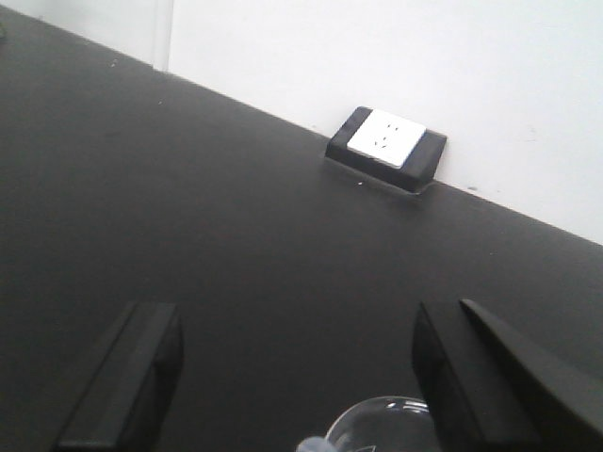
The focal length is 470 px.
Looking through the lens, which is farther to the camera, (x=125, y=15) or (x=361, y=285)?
(x=125, y=15)

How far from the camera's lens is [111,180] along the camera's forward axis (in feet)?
1.61

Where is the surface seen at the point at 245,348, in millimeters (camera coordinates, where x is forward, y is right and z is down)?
(319, -38, 95)

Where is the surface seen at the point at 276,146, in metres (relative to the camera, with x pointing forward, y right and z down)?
(0.678, -0.036, -0.094)

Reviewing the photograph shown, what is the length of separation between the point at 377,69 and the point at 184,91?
342mm

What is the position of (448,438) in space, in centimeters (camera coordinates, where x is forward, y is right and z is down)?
(8.8, 2.8, 4.3)

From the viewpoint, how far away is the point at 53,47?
88.9cm

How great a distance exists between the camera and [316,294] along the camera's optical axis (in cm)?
39.0

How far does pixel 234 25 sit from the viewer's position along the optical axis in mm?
794

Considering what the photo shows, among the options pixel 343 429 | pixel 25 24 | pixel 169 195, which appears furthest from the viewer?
pixel 25 24

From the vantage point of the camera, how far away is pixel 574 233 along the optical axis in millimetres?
618

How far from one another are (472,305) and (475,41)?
0.59m

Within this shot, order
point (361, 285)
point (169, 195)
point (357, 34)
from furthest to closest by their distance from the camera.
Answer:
point (357, 34), point (169, 195), point (361, 285)

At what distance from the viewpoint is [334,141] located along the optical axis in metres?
0.67

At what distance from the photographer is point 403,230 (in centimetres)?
52.9

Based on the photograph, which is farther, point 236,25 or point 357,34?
point 236,25

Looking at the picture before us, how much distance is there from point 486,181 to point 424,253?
0.23 meters

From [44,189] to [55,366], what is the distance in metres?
0.23

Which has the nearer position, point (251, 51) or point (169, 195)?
point (169, 195)

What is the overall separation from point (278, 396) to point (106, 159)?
1.183 feet

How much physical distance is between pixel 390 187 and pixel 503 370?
551mm

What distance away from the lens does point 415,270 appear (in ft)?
1.50

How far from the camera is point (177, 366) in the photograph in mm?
110
